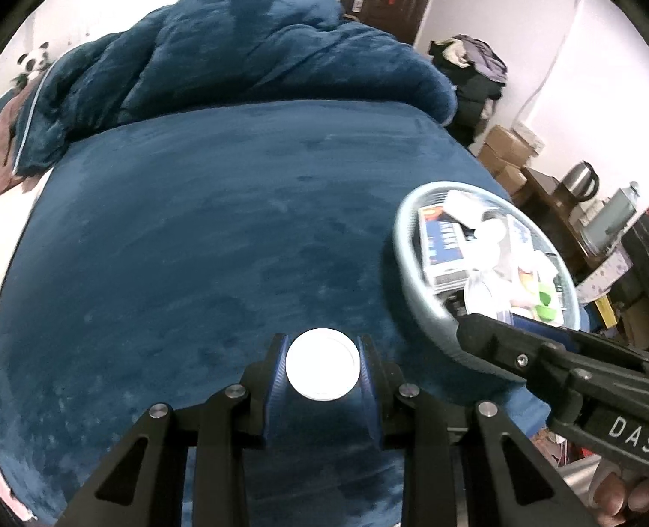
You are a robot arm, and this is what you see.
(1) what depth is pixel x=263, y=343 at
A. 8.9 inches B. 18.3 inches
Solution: A
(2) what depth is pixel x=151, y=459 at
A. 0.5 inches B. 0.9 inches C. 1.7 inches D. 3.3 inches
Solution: C
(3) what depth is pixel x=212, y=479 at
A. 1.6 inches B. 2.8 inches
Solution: A
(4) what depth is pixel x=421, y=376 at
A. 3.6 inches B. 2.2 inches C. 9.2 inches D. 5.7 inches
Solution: C
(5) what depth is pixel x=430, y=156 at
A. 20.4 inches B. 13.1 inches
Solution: A
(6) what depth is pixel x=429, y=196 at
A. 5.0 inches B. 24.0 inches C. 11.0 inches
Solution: C
